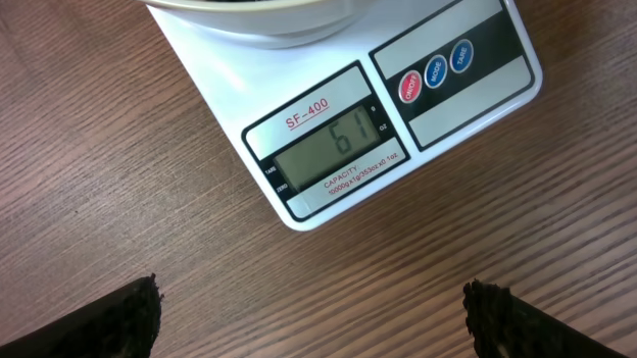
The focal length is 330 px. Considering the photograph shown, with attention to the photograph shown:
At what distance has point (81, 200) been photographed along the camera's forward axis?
18.8 cm

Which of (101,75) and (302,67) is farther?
(101,75)

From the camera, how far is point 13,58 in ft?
0.59

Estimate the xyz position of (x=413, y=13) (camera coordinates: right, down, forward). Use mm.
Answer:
(45, -78, 155)

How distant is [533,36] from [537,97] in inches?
1.29

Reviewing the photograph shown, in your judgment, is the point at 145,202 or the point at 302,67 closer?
the point at 302,67

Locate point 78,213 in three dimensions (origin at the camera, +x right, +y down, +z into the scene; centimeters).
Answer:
(-13.7, 2.0, 18.8)

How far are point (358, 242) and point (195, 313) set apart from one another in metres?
0.10

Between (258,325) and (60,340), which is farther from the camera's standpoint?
(258,325)

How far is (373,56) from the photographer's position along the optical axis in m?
0.16

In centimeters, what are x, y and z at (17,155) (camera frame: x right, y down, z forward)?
(-16.9, -1.3, 18.6)

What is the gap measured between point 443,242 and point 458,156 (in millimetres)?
49

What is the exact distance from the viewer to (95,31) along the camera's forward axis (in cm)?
17.9

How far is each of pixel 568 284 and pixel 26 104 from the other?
0.32 m

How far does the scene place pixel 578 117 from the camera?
180 mm

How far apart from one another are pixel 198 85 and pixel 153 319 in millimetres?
108

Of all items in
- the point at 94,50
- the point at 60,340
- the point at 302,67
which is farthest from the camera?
the point at 94,50

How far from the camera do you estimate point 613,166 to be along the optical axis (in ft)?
0.60

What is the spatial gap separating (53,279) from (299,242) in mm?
146

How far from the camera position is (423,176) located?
184mm

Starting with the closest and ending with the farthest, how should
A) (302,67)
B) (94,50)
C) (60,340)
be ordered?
(60,340), (302,67), (94,50)

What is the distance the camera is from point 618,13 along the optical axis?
0.572ft

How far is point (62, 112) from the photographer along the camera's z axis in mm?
183
